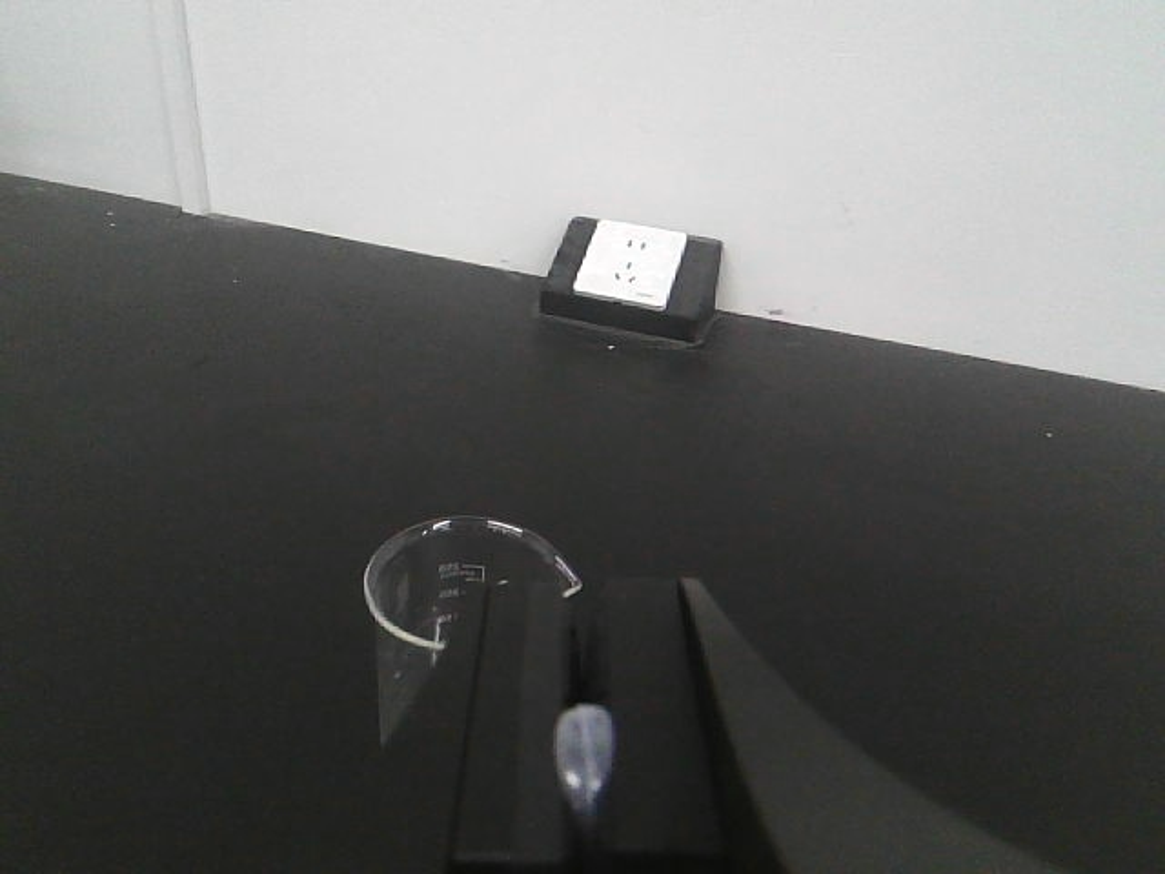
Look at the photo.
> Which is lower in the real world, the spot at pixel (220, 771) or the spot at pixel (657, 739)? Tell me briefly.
The one that's lower is the spot at pixel (220, 771).
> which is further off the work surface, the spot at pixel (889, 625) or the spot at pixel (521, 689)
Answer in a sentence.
Of the spot at pixel (889, 625) and the spot at pixel (521, 689), the spot at pixel (521, 689) is higher.
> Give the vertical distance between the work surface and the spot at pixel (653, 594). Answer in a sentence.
The spot at pixel (653, 594) is 24.2 centimeters above the work surface.
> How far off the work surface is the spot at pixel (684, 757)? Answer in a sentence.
The spot at pixel (684, 757) is 24.6 centimeters above the work surface.
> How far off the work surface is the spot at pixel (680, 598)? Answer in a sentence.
Relative to the work surface, the height of the spot at pixel (680, 598) is 24.2 centimeters.
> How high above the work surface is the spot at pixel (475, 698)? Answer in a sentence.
Relative to the work surface, the height of the spot at pixel (475, 698) is 24.4 centimeters.
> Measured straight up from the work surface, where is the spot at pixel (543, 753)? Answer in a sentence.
Measured up from the work surface, the spot at pixel (543, 753) is at 24.6 centimeters.
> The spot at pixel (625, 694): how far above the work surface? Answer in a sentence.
Measured up from the work surface, the spot at pixel (625, 694) is at 24.4 centimeters.
